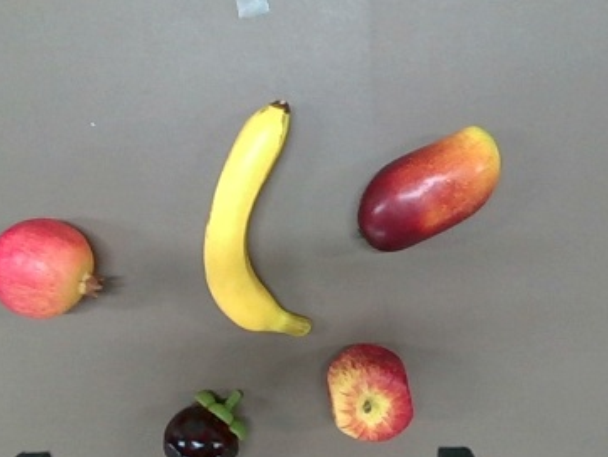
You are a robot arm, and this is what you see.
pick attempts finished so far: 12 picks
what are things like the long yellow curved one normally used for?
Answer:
eating as a snack
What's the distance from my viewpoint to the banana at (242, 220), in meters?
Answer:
0.504 meters
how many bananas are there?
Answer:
there is one banana.
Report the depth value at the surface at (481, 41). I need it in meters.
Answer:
0.508 meters
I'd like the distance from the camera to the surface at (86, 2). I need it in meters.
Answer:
0.502 meters
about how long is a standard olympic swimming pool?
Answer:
50 metres
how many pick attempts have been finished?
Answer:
12 picks
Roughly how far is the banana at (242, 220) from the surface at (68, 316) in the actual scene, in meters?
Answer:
0.179 meters
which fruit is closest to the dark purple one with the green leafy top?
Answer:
the banana
